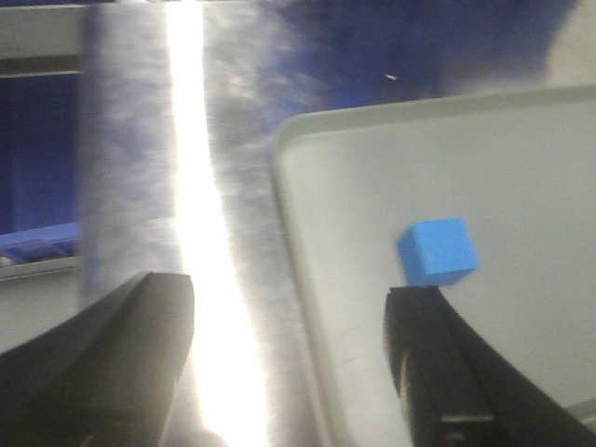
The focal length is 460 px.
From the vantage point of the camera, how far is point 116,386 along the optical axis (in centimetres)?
8.3

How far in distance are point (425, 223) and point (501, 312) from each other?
8.5 centimetres

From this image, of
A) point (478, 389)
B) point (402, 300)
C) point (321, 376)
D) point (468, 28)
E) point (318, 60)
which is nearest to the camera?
point (478, 389)

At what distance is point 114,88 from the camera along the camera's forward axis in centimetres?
36.7

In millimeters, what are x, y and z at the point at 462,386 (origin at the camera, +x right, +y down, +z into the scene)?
(30, 31, 78)

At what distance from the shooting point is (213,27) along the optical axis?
412 millimetres

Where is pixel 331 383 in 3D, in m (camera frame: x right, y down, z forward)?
(0.030, 0.109, 0.279)

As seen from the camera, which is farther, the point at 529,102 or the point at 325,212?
the point at 529,102

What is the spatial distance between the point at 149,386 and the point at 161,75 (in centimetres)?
32.6

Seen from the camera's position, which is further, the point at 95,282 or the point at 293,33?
the point at 293,33

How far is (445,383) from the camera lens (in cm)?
7.9

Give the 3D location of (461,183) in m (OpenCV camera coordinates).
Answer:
(0.140, -0.015, 0.359)

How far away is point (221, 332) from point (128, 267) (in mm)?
74

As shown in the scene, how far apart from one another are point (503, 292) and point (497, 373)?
0.27 metres

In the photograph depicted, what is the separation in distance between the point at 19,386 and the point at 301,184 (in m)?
0.28

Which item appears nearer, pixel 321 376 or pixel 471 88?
pixel 321 376

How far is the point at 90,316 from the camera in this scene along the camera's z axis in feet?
0.30

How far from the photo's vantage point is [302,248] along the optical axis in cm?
32.0

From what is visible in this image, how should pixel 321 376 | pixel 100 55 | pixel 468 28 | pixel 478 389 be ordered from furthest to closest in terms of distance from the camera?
pixel 468 28 → pixel 100 55 → pixel 321 376 → pixel 478 389

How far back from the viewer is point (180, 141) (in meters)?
0.35

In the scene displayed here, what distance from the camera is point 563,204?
36.0cm

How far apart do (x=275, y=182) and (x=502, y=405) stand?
0.28 meters

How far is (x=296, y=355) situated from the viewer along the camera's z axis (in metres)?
0.29
